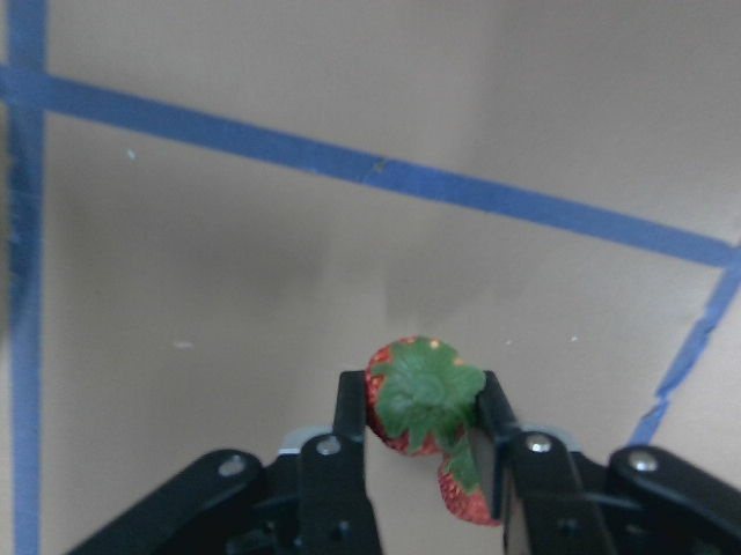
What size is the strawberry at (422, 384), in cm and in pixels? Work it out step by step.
Actual size ≈ 3.3 cm
Endpoints: (404, 453), (435, 339)
Size in pixels = √((435 - 404)² + (453 - 339)²) = 118 px
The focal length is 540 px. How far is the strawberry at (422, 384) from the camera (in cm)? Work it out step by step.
Distance from the camera = focal length · actual size / size in pixels = 540 · 3.3 / 118 = 15.1 cm
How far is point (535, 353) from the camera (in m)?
0.204
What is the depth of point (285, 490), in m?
0.102
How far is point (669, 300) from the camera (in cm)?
20.2
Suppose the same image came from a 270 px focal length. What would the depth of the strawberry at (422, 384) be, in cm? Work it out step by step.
Distance from the camera = focal length · actual size / size in pixels = 270 · 3.3 / 118 = 7.6 cm
